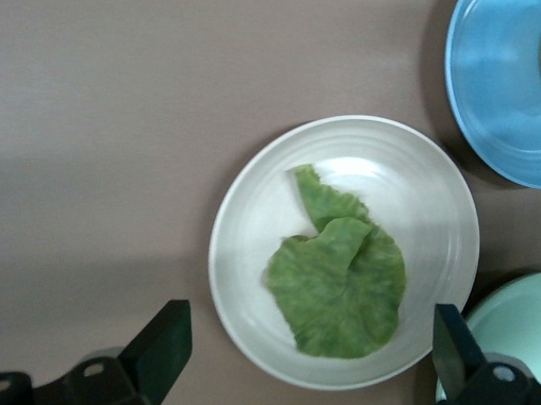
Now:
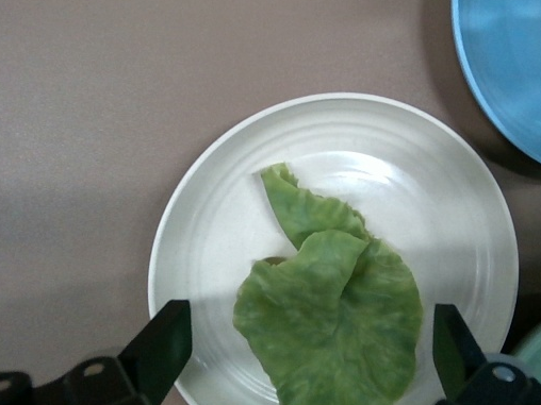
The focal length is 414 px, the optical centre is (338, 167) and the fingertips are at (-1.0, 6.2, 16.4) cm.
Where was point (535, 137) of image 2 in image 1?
[497, 154]
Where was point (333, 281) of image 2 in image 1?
[345, 255]
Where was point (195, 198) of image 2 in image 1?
[243, 189]
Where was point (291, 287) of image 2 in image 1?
[312, 259]
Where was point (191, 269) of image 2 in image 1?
[236, 242]
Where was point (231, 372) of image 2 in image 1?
[263, 320]
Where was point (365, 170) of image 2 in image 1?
[371, 172]
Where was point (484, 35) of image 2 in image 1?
[466, 72]
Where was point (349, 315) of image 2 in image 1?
[353, 281]
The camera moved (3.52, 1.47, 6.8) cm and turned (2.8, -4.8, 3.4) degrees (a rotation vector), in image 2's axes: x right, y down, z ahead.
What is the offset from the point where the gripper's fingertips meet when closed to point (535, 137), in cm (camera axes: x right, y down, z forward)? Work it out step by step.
In image 1: (497, 154)
Lens distortion: small
Without the rotation = (497, 154) rotated by (-2.8, 4.8, -3.4) degrees = (538, 163)
Parallax in y = 163 - 137 = 26 px
Pixels from centre = 163 - 167 = -4 px
Depth = (focal length · move down - pixels from centre · move ahead) / parallax = (414 · 1.47 - (-4) · 6.8) / 26 = (608.58 - (-27.2)) / 26 = 635.78 / 26 = 24.5 cm
Right of the camera = (x - centre x) · depth / focal length = (535 - 338) · 24.5 / 414 = 11.7 cm
Down from the camera = (y - centre y) · depth / focal length = (137 - 167) · 24.5 / 414 = -1.8 cm
Offset = (right, down, depth) - fingertips = (11.7, -1.8, 24.5) - (-1.0, 6.2, 16.4) = (12.7, -8.0, 8.1) cm
Would closing now pinch that exact spot? no
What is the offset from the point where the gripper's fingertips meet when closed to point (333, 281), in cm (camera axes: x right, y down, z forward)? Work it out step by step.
In image 1: (345, 255)
Lens distortion: small
Without the rotation = (345, 255) rotated by (-2.8, 4.8, -3.4) degrees = (386, 275)
Parallax in x = 386 - 333 = 53 px
Pixels from centre = 386 - 338 = 48 px
Depth = (focal length · move right - pixels from centre · move ahead) / parallax = (414 · 3.52 - 48 · 6.8) / 53 = (1457.28 - 326.4) / 53 = 1130.88 / 53 = 21.3 cm
Right of the camera = (x - centre x) · depth / focal length = (333 - 338) · 21.3 / 414 = -0.3 cm
Down from the camera = (y - centre y) · depth / focal length = (281 - 167) · 21.3 / 414 = 5.9 cm
Offset = (right, down, depth) - fingertips = (-0.3, 5.9, 21.3) - (-1.0, 6.2, 16.4) = (0.7, -0.3, 4.9) cm
Would closing now pinch that exact spot? no
